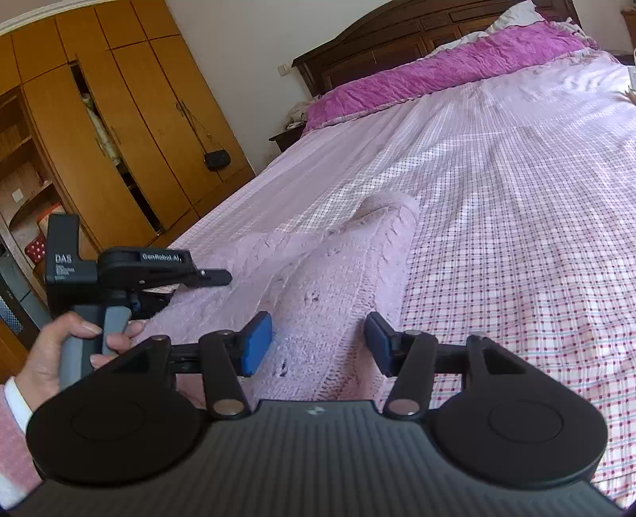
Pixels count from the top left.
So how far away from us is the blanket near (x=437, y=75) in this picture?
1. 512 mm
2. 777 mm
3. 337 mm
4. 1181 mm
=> 4
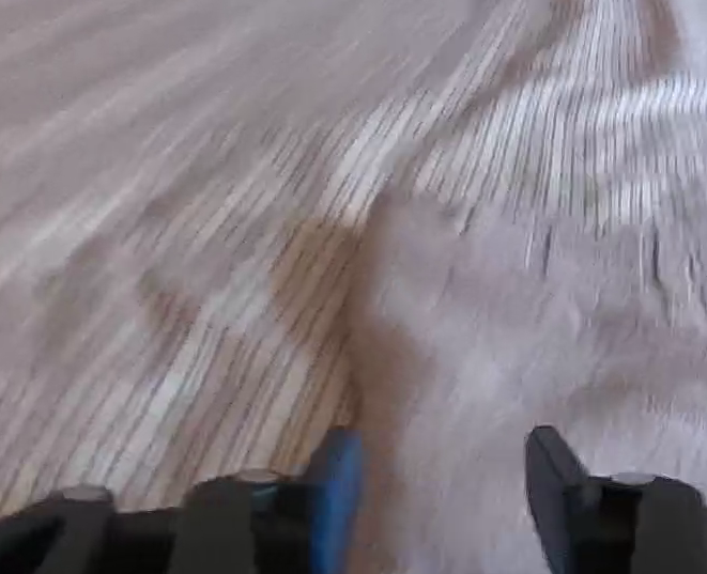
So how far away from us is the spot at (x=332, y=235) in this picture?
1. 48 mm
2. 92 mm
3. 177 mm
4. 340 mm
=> 4
